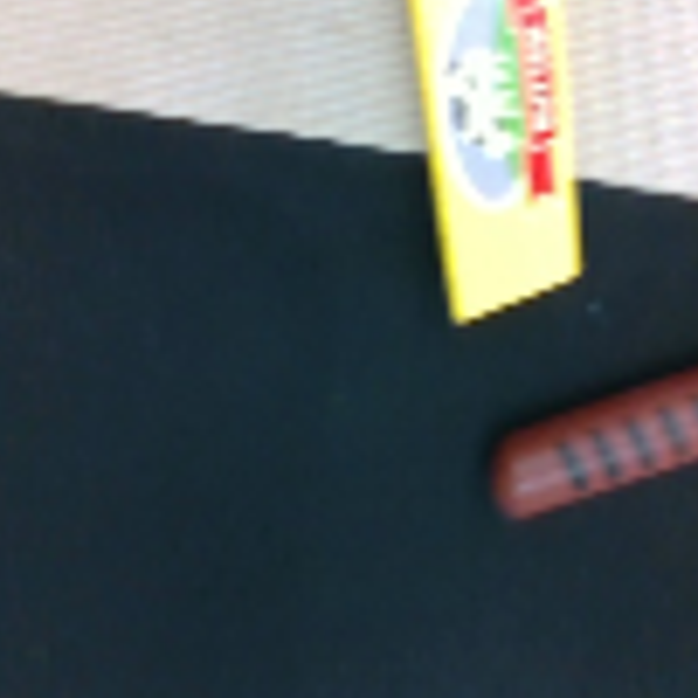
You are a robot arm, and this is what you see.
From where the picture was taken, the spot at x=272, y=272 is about 0.247 meters away.
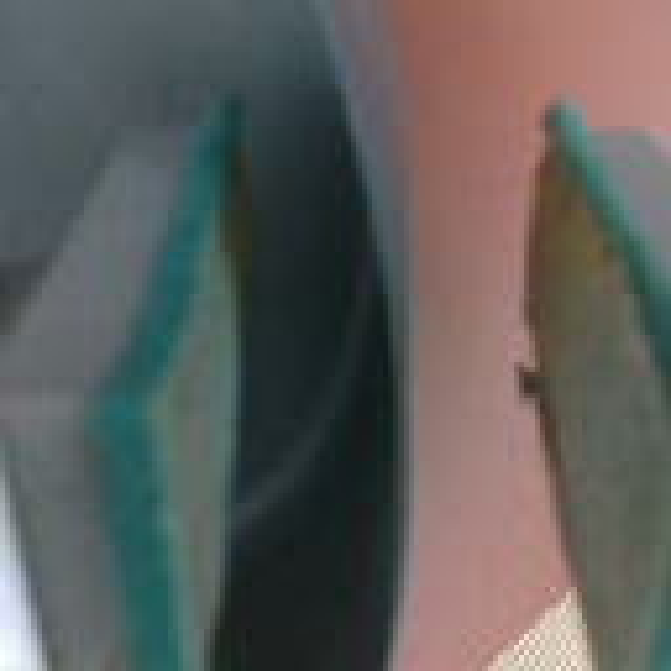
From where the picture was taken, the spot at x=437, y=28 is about 0.157 meters away.
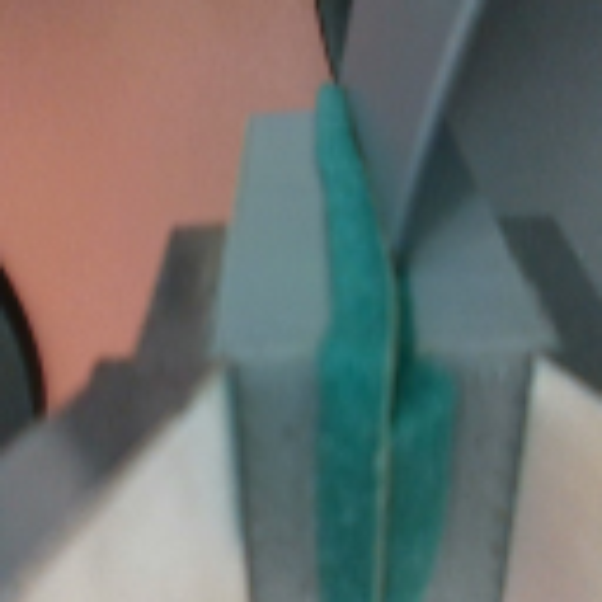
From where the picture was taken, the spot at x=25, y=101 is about 0.146 meters away.
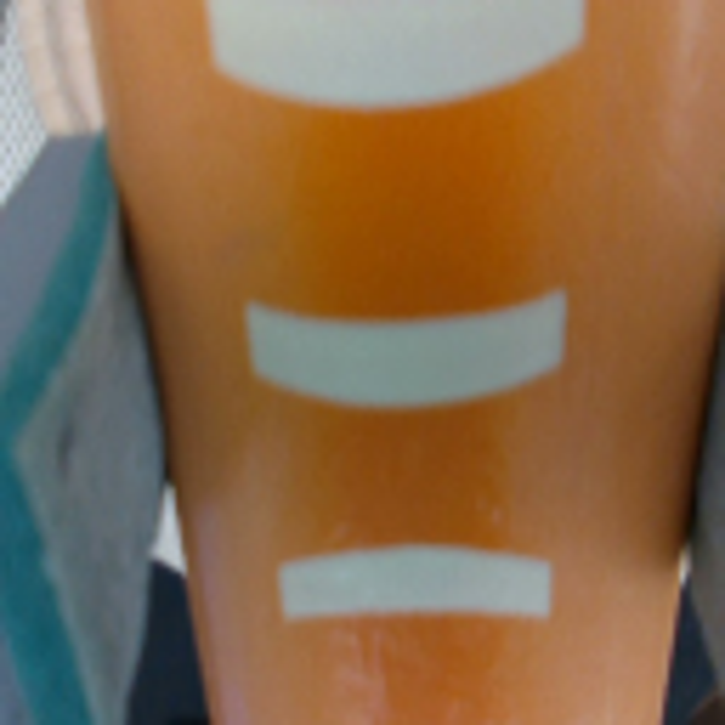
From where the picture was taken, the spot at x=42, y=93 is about 0.194 meters away.
